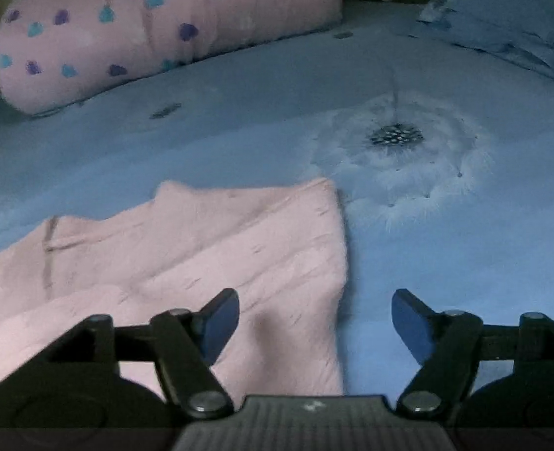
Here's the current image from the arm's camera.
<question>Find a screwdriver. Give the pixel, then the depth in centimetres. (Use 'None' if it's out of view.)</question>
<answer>None</answer>
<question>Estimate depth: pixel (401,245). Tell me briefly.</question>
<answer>The estimated depth of pixel (401,245) from the camera is 21.5 cm.</answer>
